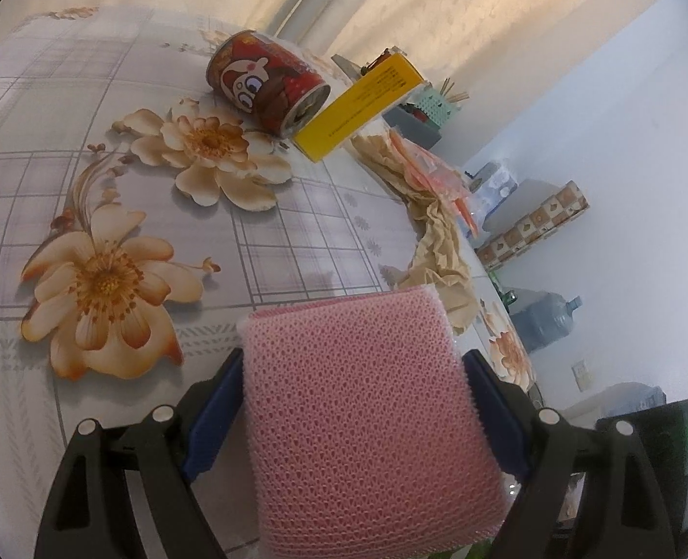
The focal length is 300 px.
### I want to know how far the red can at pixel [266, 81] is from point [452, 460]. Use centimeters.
24.1 centimeters

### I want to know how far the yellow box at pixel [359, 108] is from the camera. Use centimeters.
19.7 centimeters

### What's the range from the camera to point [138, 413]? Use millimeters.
80 millimeters

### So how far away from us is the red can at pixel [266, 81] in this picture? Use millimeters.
177 millimeters

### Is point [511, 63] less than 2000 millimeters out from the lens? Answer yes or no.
yes

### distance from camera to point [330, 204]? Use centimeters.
21.7 centimeters

